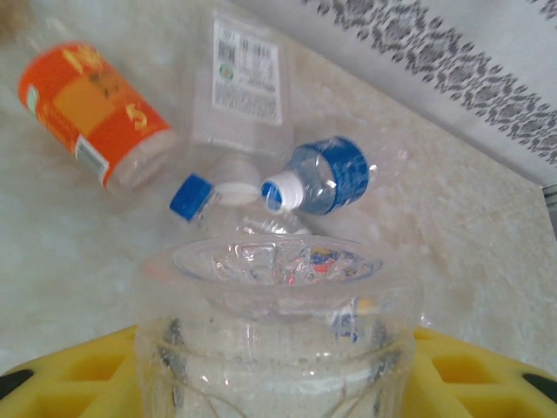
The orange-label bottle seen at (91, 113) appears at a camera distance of 195 mm.
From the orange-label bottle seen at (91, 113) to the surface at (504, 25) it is 448 mm.
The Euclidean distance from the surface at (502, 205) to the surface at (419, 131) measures 195 mm.
